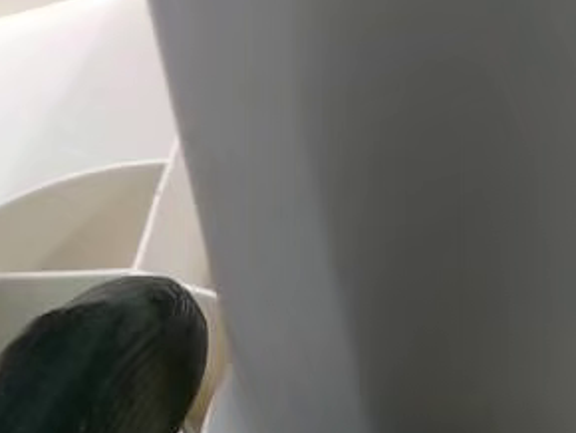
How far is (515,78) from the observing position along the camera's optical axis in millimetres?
48

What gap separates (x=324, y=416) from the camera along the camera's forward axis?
61 millimetres

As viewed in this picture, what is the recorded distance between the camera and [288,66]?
0.052 m

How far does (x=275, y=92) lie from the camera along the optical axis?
0.054 metres

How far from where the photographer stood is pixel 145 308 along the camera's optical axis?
0.080 meters

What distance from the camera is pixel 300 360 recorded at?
0.196 ft

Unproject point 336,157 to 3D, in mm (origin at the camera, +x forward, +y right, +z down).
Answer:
(53, 3, -4)

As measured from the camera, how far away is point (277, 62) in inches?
2.07

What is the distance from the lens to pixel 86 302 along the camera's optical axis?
83 millimetres

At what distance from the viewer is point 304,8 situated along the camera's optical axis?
0.161 feet
